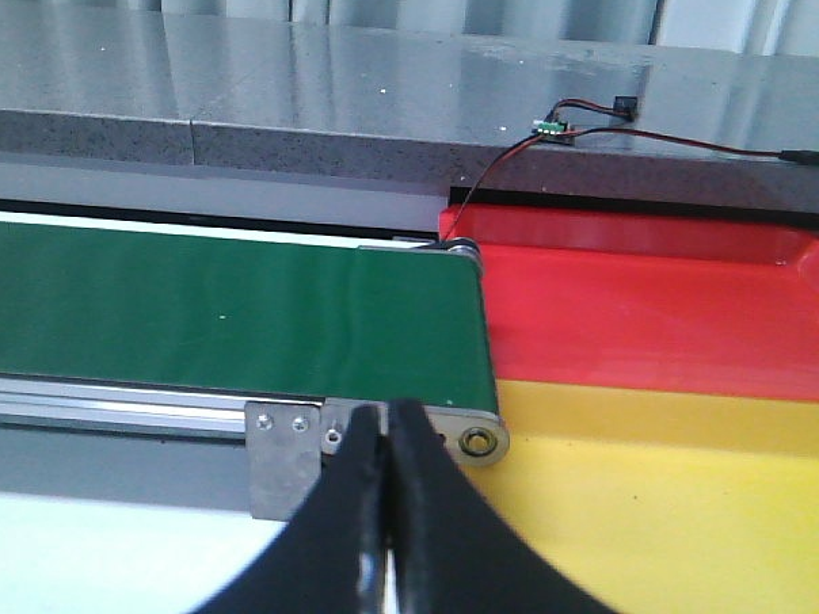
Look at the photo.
To push the metal bracket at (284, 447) off the nearer of the photo's left and right edges, which side of it do I poke, left or right?
[A] right [B] left
A
To tow the metal bracket toward the nearer side edge of the picture, do you pull it left?
[A] yes [B] no
A
Which image half, left or right, should the arm drop a lid in so it is on the other side from the part of the red tray at (661, 302)?
[A] left [B] right
A
